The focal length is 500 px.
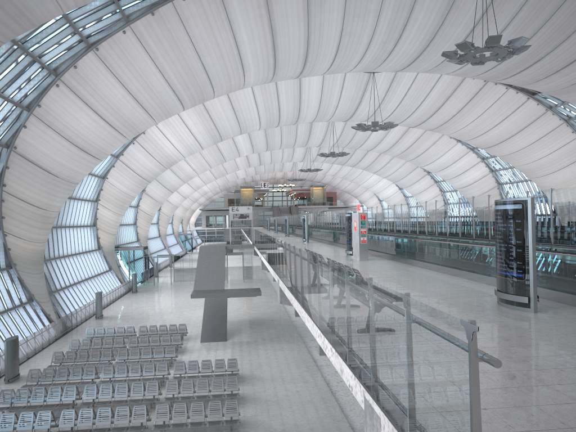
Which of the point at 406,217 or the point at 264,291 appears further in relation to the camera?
the point at 264,291

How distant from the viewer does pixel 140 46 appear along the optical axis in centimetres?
2524

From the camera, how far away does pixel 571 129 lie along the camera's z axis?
4703cm

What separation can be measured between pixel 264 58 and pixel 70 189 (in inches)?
569

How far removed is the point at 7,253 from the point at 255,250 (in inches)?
583

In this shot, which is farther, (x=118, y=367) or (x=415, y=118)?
(x=415, y=118)

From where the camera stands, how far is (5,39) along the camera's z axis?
51.0 feet

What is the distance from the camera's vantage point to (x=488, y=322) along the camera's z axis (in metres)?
7.47

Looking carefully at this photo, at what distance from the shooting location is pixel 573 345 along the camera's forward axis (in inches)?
239

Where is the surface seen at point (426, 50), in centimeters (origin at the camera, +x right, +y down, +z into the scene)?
(875, -1041, 3147)

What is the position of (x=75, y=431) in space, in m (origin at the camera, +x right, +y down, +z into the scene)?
(-6.35, 6.45, 14.91)

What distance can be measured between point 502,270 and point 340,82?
125ft

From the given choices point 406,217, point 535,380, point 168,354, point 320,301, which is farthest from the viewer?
point 168,354

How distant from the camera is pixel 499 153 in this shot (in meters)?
53.8

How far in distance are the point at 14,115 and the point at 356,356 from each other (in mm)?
24592

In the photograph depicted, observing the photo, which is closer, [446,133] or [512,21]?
[512,21]

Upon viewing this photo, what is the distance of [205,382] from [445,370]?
55.2 feet

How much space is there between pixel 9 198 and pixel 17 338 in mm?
9145

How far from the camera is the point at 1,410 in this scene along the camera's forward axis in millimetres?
16802

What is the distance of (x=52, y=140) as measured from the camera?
27.0m

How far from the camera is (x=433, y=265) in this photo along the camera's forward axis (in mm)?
14760

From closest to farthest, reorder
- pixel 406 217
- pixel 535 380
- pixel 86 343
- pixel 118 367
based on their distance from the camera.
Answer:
pixel 535 380 < pixel 118 367 < pixel 406 217 < pixel 86 343

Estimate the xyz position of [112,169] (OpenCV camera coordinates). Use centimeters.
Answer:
(-1554, -411, 4423)
